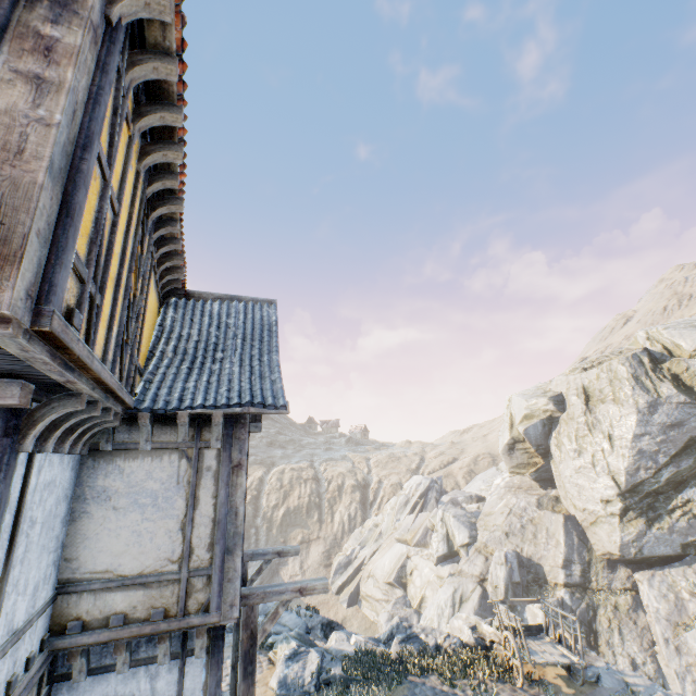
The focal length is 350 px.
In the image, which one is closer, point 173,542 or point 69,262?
point 69,262

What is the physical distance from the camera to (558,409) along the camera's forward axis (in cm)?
3195

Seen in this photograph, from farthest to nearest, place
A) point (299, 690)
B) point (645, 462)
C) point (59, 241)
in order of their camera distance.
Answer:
point (645, 462), point (299, 690), point (59, 241)

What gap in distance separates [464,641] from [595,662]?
3695 millimetres

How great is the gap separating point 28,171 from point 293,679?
42.4ft

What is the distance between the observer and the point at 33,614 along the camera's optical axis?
3828mm

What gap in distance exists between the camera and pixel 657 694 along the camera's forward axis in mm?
8875

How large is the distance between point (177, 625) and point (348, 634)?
984cm

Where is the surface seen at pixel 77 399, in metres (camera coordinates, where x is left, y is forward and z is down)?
(2.56, 3.29, 0.49)

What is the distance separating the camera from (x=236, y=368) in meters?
6.52

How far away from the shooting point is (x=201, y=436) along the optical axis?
5629 mm

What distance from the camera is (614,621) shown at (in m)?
22.3

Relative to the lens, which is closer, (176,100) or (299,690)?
(176,100)

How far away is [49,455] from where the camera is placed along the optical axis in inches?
153

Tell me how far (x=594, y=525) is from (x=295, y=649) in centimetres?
2561

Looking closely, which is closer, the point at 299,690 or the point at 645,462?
the point at 299,690

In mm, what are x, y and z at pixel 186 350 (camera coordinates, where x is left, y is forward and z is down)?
(3098, 6676, 52)

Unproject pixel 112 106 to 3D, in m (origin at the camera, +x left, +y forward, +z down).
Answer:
(1.90, 2.81, -1.96)

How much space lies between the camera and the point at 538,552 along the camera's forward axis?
90.9 feet

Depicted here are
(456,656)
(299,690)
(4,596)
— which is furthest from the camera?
(456,656)

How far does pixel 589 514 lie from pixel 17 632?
3290 cm

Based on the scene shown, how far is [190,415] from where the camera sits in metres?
5.62

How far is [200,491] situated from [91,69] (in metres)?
5.15
